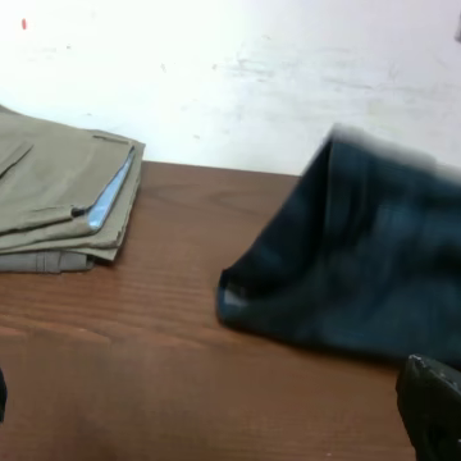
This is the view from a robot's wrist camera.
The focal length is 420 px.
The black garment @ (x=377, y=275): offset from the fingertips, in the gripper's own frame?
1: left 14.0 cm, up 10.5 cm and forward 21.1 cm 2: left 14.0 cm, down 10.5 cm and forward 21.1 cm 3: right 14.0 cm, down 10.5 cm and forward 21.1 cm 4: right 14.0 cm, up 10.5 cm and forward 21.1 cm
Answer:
3
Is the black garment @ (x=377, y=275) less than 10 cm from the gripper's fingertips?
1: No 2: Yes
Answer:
1
